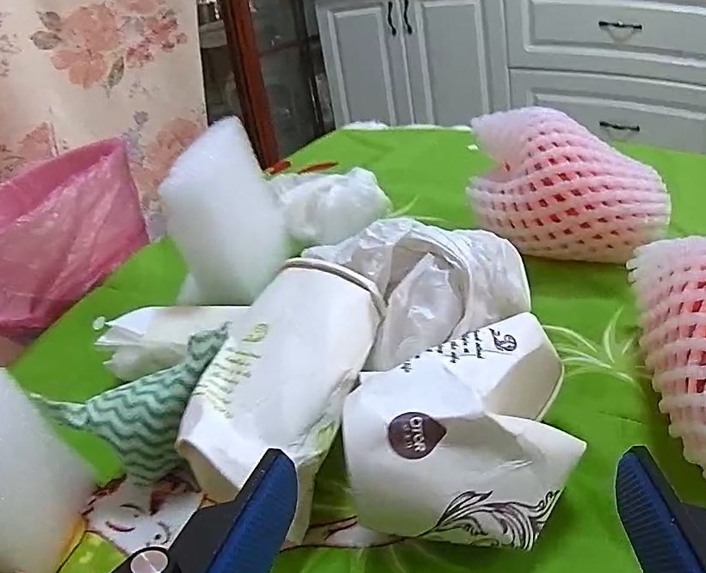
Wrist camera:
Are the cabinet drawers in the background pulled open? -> No, the drawers are closed.
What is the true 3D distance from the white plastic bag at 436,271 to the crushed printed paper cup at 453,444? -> 6.8 cm
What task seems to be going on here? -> The gripper seems to be clearing trash off the table.
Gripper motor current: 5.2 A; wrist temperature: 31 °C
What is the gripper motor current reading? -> 5.2 A
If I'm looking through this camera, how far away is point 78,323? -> 32.6 cm
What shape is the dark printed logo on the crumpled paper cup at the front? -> Roughly a teardrop
